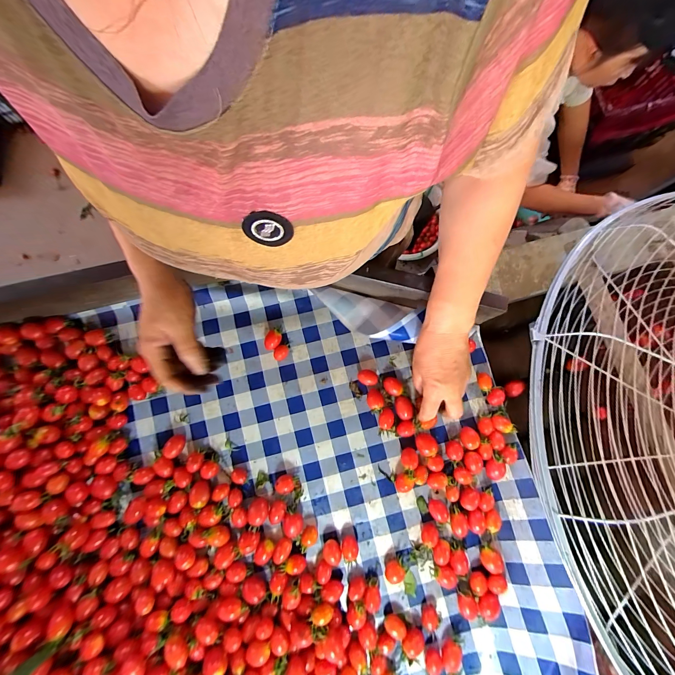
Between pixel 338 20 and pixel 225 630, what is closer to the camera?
pixel 338 20

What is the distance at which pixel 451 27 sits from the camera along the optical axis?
126mm

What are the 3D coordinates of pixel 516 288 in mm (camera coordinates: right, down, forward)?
(297, -81, 499)

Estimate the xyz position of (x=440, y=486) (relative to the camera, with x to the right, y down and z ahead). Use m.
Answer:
(0.147, 0.213, 0.429)

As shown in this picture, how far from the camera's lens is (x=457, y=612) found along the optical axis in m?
0.418

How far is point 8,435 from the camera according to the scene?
0.372 m

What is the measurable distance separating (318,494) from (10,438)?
0.397 m

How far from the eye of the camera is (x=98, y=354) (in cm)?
42.8

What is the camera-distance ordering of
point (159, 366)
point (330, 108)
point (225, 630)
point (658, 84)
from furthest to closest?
point (658, 84) > point (225, 630) > point (159, 366) > point (330, 108)

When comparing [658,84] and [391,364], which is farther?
[658,84]

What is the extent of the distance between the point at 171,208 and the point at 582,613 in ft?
1.990

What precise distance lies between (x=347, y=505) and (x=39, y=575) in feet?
1.296

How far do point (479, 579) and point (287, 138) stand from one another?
0.552 metres

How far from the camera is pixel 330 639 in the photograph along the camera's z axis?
374 mm

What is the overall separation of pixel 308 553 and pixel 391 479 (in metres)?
0.154

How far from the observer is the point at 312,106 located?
0.154 meters

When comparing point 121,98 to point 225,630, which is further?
point 225,630

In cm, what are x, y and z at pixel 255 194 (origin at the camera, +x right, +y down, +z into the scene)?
(-5.4, -9.4, 19.8)

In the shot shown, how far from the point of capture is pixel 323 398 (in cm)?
45.2

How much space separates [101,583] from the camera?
0.392m

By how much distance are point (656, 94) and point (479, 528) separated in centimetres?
191.3

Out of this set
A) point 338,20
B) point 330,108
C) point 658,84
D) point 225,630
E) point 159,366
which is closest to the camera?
point 338,20

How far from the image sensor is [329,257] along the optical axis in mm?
240
